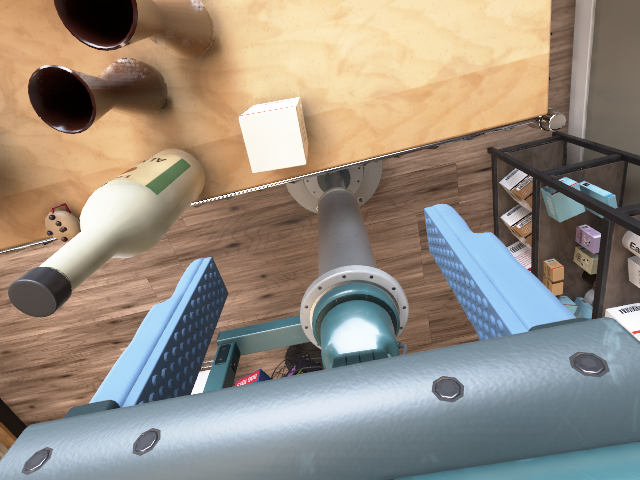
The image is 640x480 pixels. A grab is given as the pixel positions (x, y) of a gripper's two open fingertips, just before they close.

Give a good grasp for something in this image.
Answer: [[67, 48], [104, 139]]

